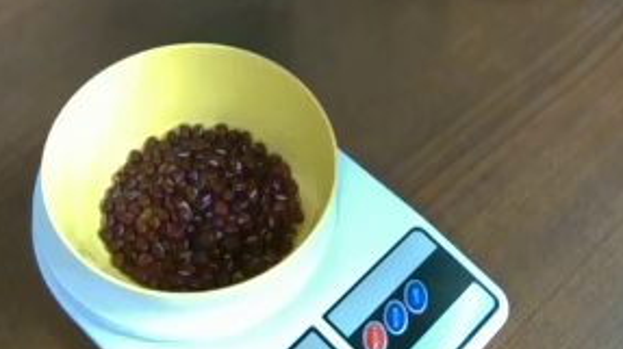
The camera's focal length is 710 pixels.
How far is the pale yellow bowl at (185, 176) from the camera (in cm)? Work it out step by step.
Actual span: about 12.0 cm
Edges: (42, 173), (337, 173)
Apparent span = 337 - 42 = 295 px
Depth = focal length * actual span / apparent span = 710 * 12.0 / 295 = 28.9 cm
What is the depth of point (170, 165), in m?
0.325
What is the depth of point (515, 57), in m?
0.423
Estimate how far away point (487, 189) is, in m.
0.381
